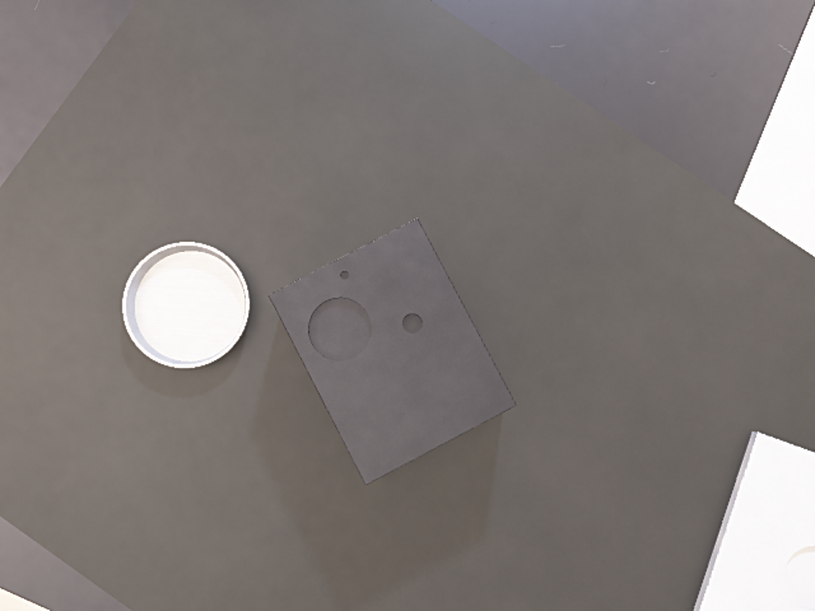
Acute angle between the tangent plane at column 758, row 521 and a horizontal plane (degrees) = 0
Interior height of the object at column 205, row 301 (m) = 0.01
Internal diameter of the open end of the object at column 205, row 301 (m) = 0.07
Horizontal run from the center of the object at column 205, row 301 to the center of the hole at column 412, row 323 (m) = 0.14
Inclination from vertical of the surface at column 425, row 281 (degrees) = 90
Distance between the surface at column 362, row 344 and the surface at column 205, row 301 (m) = 0.11
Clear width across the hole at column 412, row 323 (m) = 0.01
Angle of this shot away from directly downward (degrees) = 5
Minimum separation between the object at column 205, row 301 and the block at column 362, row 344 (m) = 0.02
